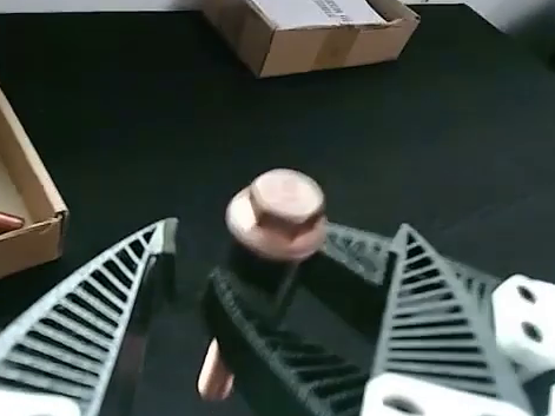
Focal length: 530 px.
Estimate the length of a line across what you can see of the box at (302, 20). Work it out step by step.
Physical size ≈ 21.4 cm
Endpoints: (209, 20), (418, 20)
Apparent size = 418 - 209 = 209 px
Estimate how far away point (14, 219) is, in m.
0.328
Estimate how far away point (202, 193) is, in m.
0.378
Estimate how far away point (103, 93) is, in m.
0.460
